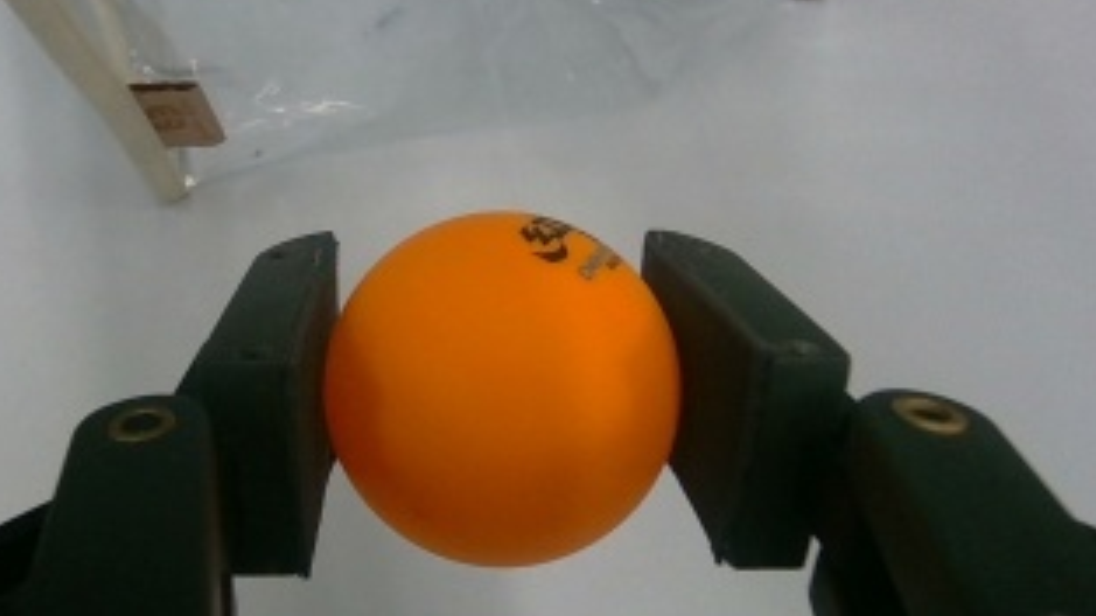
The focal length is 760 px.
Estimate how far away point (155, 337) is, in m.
0.24
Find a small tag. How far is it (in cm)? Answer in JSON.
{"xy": [176, 106], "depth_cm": 20.1}
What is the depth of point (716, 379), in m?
0.08
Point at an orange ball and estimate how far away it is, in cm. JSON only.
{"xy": [502, 372], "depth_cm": 8.2}
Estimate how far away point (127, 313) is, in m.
0.24
